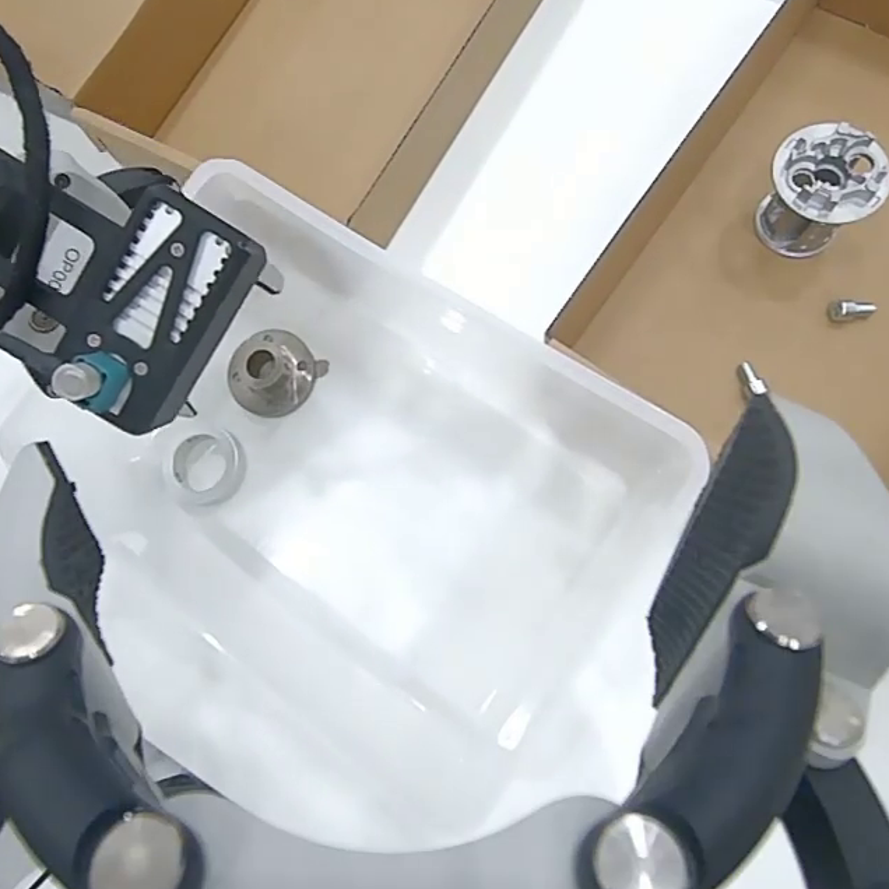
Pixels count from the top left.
(1) Which way, right or left, should you tell someone standing in front of the camera and facing it to turn so the silver flanged hub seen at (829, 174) is straight ahead?
[A] right
[B] left
Solution: [B] left
(2) If this photo were cropped to just its left half, would most of the silver flanged hub survive the crop?
[A] yes
[B] no
Solution: [B] no
